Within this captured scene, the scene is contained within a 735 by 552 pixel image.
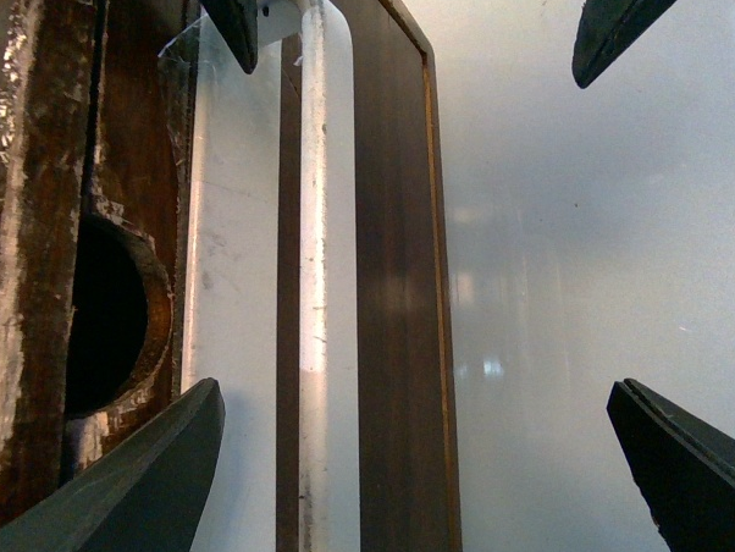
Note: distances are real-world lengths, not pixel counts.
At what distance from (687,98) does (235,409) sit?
0.798 feet

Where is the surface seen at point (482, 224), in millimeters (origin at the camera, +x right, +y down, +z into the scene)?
(64, -29, 272)

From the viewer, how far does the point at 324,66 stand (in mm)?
112

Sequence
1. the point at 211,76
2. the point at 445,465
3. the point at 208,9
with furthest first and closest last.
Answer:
the point at 445,465
the point at 211,76
the point at 208,9

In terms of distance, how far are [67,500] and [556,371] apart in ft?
0.73

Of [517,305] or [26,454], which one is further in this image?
[517,305]

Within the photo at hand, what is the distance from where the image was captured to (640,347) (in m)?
0.22

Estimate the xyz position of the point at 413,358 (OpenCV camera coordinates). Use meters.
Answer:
(0.021, 0.037, 0.219)

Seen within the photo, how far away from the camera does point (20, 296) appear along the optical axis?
83mm

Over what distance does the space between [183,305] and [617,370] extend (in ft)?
0.66

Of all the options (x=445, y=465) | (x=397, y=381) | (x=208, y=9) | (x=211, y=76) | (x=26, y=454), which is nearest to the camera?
(x=26, y=454)

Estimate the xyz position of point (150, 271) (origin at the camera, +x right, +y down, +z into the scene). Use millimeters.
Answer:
(-48, -1, 108)

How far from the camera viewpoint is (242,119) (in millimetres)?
129

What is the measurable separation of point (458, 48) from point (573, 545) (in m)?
0.28

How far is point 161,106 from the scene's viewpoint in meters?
0.11

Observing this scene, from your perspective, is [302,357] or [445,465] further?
[445,465]

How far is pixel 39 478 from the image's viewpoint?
8.1 cm

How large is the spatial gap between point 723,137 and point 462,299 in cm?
14.1

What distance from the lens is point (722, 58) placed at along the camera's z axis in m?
0.22

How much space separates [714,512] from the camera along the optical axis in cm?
7.4

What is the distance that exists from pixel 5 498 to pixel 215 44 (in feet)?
0.35

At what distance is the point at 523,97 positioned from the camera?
0.27 metres

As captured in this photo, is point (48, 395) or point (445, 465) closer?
point (48, 395)
